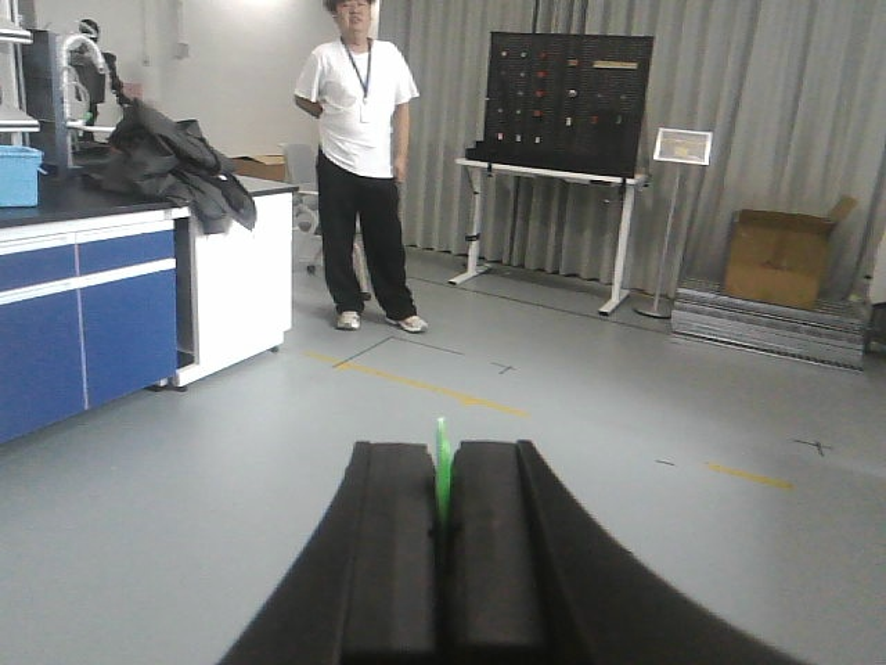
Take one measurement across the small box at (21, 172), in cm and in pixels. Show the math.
Actual span ≈ 16.2 cm
Opposite edges: (21, 147), (21, 205)
Span in the image = 205 − 147 = 58 px
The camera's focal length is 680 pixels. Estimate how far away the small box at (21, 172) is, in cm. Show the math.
Depth = focal length × actual span ÷ span in the image = 680 × 16.2 ÷ 58 = 189.9 cm
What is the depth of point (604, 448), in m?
2.372
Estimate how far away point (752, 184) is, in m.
4.231
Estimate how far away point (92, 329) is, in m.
2.125
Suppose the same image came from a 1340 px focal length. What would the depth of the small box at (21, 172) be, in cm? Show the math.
Depth = focal length × actual span ÷ span in the image = 1340 × 16.2 ÷ 58 = 374.3 cm
